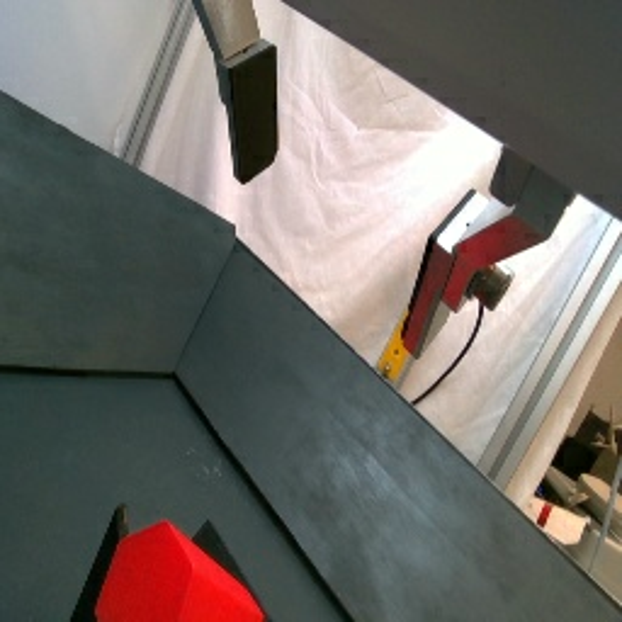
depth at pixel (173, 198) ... 552 millimeters
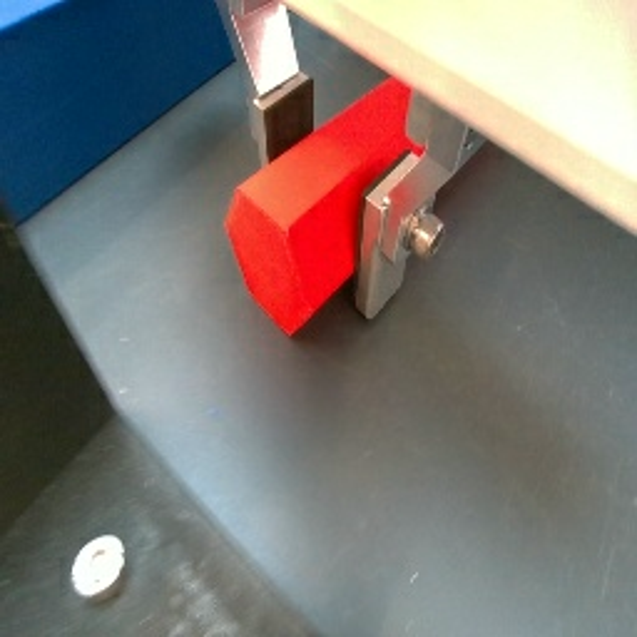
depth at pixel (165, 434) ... 117 millimeters
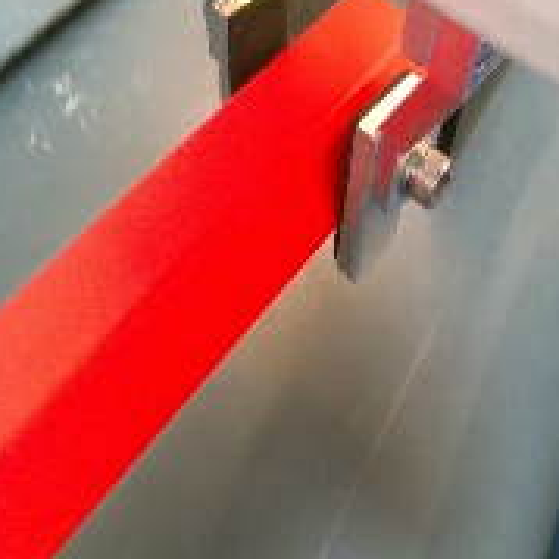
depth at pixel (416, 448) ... 180 millimeters
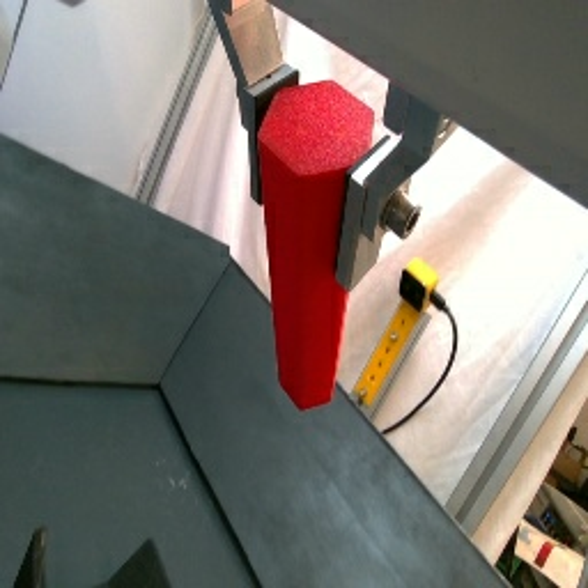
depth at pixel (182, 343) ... 574 millimeters
